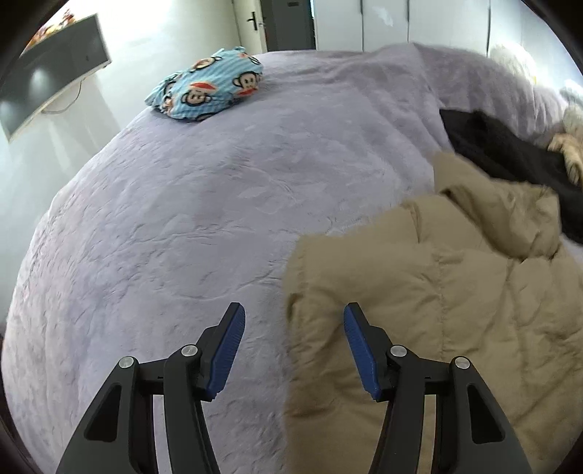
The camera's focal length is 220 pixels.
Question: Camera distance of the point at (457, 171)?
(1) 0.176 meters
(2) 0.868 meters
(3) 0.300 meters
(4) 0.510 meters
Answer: (1)

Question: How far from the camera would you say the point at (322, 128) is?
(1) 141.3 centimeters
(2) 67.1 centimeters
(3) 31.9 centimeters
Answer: (3)

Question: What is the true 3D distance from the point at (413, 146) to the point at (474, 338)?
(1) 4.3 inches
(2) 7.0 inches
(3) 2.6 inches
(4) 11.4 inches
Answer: (4)

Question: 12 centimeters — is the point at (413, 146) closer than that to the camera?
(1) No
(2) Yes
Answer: (1)

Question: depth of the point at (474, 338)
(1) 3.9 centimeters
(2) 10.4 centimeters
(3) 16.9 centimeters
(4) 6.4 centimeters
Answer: (2)

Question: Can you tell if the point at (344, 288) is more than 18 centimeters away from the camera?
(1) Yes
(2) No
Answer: (2)

